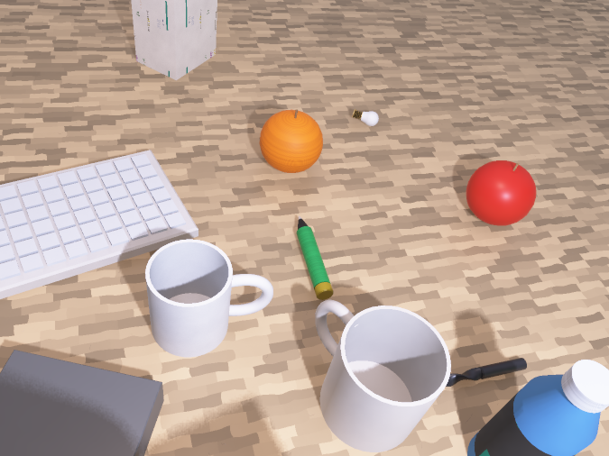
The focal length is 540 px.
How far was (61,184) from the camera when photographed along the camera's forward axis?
547 mm

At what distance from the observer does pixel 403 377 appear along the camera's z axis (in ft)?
1.529

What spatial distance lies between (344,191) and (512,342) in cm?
24.4

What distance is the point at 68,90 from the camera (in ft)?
2.220

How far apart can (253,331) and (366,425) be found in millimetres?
139

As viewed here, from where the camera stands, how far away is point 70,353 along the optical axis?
0.445 meters

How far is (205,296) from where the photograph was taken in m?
0.499

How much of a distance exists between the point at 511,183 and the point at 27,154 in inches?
20.60

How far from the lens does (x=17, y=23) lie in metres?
0.758

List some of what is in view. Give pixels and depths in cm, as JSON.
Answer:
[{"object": "marker", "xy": [314, 261], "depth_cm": 53.0}, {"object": "mug", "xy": [192, 283], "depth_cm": 48.8}, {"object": "bottle", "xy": [541, 427], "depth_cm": 35.0}, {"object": "bulb", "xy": [366, 117], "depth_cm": 71.2}]

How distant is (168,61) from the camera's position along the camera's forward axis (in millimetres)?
711

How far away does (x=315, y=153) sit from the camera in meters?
0.605

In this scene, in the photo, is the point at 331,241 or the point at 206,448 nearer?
the point at 206,448

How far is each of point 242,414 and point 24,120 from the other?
0.432 m

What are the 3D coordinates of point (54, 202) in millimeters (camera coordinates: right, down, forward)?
(-243, -25, 530)

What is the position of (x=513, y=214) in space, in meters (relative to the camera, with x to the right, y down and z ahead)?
(0.228, -0.015, 0.589)

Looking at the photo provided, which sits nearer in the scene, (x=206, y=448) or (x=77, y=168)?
(x=206, y=448)
